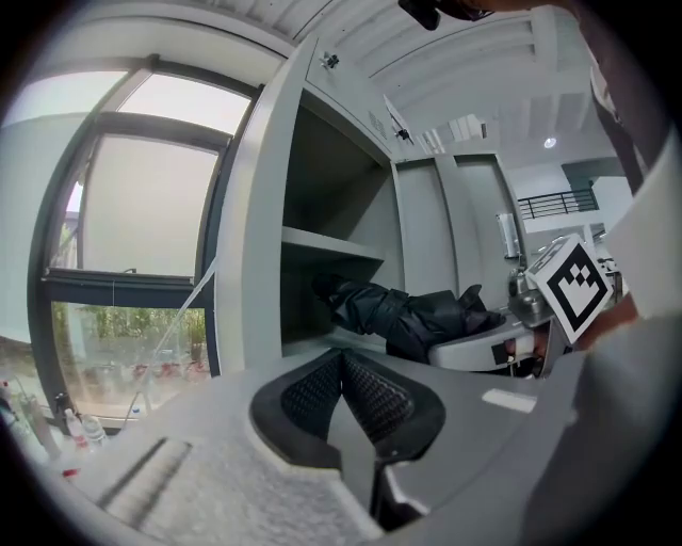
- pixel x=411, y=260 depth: 12.3in.
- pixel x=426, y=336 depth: 5.7in.
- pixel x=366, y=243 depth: 15.7in.
